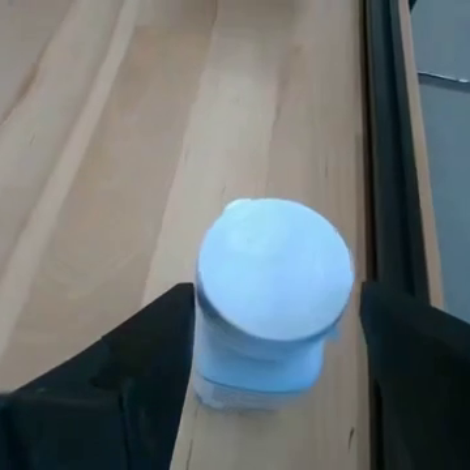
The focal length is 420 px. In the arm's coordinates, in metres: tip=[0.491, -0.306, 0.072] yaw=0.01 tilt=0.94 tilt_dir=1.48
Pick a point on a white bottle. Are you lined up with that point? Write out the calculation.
White bottle: pixel (276, 259)
Going straight down, the gripper lands at: (288, 301)
Offset right in the image ~ -0.004 m
Offset up in the image ~ 0.007 m
Image right, in the arm's axes = (cos(yaw), sin(yaw)) = (cos(0.01), sin(0.01)) = (1.000, 0.010)
Image up, in the arm's axes = (-sin(yaw), cos(yaw)) = (-0.010, 1.000)
Move = offset right * image right + offset up * image up = -0.004 * (1.000, 0.010) + 0.007 * (-0.010, 1.000) = (-0.004, 0.007) m
New position = tip + move = (0.491, -0.306) + (-0.004, 0.007) = (0.487, -0.299) m
Distance to move = sqrt((-0.004)**2 + 0.007**2) = 0.008 m
Lined up (within 0.02 m)? 0.008 < 0.02, so yes
